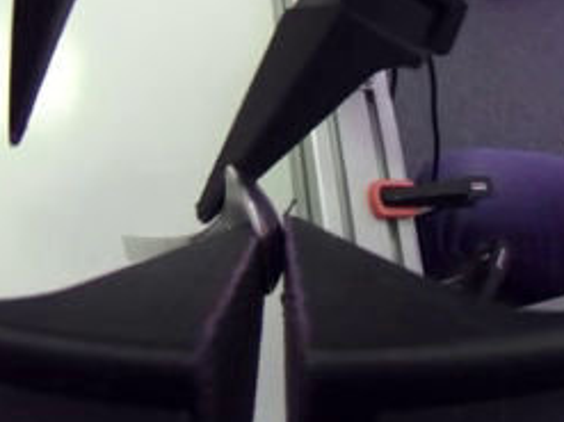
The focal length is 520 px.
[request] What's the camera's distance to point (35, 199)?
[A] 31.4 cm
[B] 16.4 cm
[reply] A
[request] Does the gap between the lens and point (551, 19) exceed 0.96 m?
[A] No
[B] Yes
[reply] B
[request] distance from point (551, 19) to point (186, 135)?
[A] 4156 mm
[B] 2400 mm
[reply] B
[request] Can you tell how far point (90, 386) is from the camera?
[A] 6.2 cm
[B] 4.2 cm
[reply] B
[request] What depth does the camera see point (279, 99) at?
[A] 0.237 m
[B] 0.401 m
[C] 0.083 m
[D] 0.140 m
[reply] D
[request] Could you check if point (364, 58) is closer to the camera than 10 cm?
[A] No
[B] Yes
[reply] A
